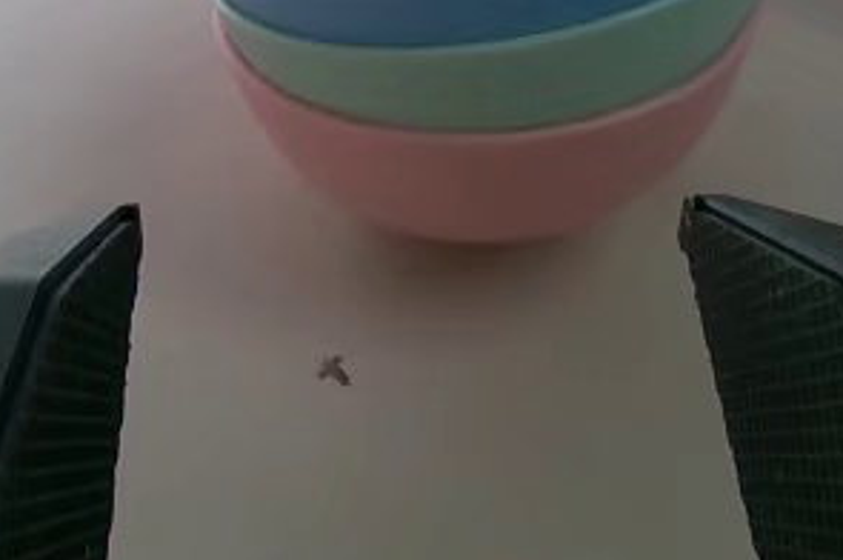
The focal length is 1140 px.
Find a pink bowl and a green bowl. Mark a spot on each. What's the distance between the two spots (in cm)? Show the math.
Pink bowl: at (524, 184), depth ~ 23.1 cm
Green bowl: at (632, 55), depth ~ 21.7 cm
Gap across the image ~ 3.1 cm
Depth gap = 23.1 - 21.7 = 1.4 cm
Total distance = sqrt(gap across the image**2 + depth gap**2) = sqrt(3.1**2 + 1.4**2) = 3.4 cm
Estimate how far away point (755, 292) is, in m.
0.090
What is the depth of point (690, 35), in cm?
22.2
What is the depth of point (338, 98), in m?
0.232
